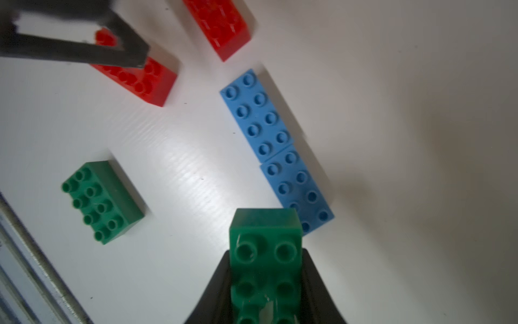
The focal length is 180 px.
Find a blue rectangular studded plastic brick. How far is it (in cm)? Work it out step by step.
Pixel: (245, 97)
Edges: (235, 80), (278, 152)
Size in pixels = √((278 − 235)² + (152 − 80)²) = 84 px
Actual size ≈ 6.3 cm
Distance from the camera = focal length × actual size ÷ size in pixels = 180 × 6.3 ÷ 84 = 13.5 cm
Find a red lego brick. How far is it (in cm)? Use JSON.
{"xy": [150, 82], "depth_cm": 14.8}
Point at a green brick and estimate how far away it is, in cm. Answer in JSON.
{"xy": [99, 195], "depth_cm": 15.8}
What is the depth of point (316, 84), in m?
0.157
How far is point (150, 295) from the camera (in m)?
0.179
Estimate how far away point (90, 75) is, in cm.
16.9
